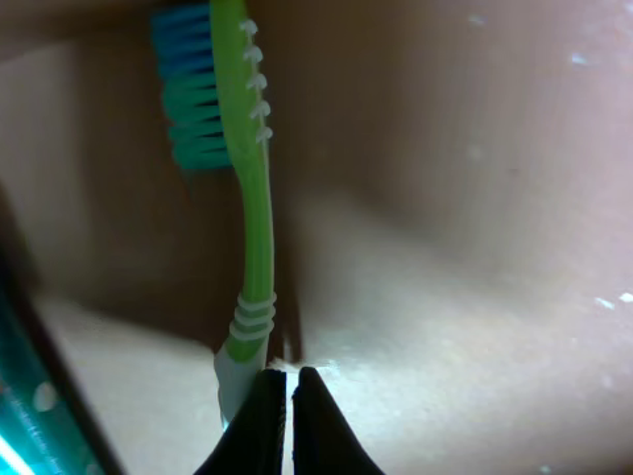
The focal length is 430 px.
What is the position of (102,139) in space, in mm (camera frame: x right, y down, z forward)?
(-42, -19, 80)

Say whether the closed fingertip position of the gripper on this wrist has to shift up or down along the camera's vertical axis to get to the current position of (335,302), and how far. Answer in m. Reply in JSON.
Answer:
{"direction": "up", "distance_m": 0.019}

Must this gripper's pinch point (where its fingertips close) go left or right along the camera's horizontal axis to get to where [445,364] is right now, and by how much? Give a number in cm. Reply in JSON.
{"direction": "right", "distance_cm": 4.0}

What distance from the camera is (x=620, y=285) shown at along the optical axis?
10.7 centimetres

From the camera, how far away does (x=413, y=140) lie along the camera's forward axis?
8.9 cm

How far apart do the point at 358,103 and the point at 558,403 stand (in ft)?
0.304

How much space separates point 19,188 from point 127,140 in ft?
0.079

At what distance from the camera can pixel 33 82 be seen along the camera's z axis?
75 mm

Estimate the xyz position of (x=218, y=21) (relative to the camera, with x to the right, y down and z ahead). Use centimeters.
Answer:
(-1.7, -3.7, 7.1)

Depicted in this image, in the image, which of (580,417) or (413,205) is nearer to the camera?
(413,205)

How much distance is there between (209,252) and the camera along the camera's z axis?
0.090m

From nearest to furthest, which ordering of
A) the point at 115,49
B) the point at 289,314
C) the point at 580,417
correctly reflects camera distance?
1. the point at 115,49
2. the point at 289,314
3. the point at 580,417

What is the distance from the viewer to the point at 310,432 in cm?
6.6

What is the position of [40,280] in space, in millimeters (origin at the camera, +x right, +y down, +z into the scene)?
(-59, 9, 86)

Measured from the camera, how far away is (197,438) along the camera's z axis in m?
0.104

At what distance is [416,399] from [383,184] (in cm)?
5.6

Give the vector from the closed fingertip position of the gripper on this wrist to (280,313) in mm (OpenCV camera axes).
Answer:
(1, -17, 2)

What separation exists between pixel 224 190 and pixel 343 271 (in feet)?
0.103

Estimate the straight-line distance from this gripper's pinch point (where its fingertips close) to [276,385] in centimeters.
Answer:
1.2

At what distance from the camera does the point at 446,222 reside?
0.314 feet

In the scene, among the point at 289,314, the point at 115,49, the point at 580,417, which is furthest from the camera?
the point at 580,417

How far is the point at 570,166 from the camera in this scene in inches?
3.78

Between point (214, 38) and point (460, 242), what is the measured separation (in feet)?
0.216

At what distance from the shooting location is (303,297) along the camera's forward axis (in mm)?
96

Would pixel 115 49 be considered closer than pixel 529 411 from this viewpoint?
Yes

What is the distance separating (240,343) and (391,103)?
2.29 inches
